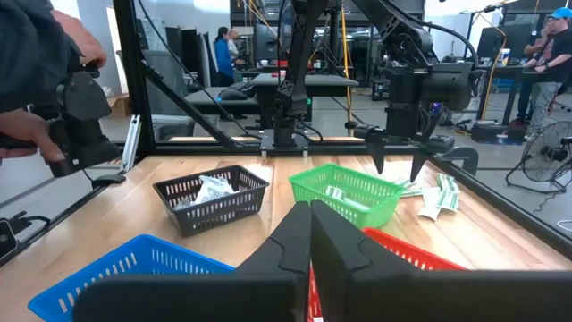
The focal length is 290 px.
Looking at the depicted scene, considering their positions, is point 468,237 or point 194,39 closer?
point 468,237

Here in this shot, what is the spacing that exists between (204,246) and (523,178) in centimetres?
329.4

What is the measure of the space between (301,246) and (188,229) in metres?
0.379

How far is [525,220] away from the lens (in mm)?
444

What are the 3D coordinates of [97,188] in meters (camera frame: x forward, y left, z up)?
(0.568, 0.370, -0.051)

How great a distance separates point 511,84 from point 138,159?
415.2 centimetres

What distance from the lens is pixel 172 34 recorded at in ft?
10.392

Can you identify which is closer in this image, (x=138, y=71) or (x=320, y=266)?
(x=320, y=266)

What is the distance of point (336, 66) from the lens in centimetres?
174.1

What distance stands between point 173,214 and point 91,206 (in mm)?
216

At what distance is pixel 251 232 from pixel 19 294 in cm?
27.1

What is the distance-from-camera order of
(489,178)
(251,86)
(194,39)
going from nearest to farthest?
(251,86), (489,178), (194,39)

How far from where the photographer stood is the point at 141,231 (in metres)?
0.434

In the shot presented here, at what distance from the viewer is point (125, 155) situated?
66.0 centimetres

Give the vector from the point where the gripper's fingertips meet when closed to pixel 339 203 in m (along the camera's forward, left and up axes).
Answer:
(0.299, -0.065, -0.039)

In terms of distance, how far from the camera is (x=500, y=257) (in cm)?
37.9

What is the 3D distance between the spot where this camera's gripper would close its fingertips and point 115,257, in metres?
0.277

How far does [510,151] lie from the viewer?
3.307 metres

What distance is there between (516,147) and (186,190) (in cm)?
416.5

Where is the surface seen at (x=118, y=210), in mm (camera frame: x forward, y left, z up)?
(489, 283, -82)

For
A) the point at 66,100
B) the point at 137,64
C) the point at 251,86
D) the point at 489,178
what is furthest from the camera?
the point at 489,178

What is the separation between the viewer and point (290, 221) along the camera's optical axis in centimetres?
8.5

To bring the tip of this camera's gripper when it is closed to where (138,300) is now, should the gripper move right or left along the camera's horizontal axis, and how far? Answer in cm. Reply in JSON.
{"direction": "left", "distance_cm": 2.8}

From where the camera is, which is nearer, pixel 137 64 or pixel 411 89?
pixel 411 89

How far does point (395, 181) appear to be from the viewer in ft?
2.010

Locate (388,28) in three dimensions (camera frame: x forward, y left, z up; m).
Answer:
(0.510, -0.182, 0.238)

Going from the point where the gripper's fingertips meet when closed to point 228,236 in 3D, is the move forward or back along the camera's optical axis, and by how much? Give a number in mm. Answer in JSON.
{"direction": "forward", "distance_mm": 314}
